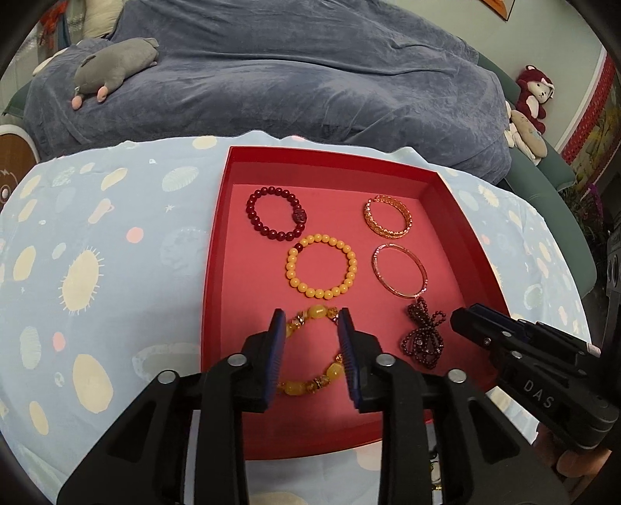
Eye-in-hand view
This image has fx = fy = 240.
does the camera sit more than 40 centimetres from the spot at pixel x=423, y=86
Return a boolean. True
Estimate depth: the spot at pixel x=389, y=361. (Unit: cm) Roughly 7.4 centimetres
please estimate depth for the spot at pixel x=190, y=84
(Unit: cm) Roughly 54.4 centimetres
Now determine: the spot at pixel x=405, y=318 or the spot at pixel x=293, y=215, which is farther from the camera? The spot at pixel x=293, y=215
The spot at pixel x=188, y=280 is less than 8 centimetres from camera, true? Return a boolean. False
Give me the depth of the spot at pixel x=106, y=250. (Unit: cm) Roughly 16.4 centimetres
